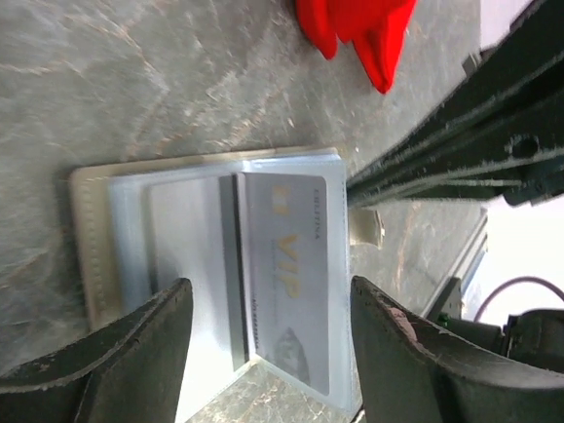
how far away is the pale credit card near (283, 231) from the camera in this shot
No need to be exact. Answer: 17 cm
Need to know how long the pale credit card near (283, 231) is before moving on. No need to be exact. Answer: 8 cm
